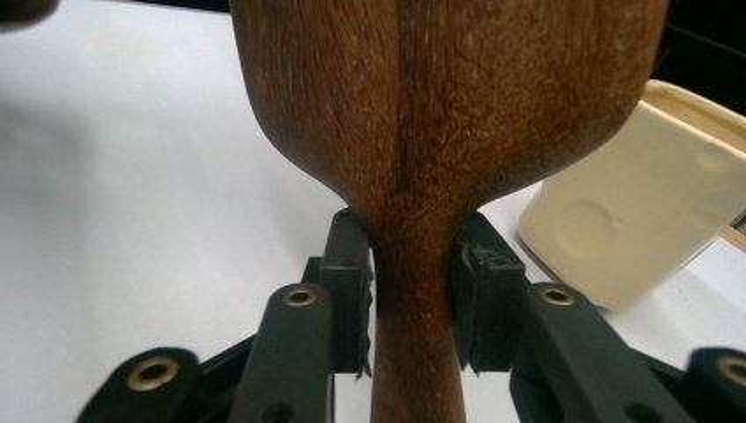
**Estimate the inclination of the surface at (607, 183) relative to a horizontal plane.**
90 degrees.

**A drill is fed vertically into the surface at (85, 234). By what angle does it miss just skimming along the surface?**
90 degrees.

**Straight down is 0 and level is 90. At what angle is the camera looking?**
50 degrees.

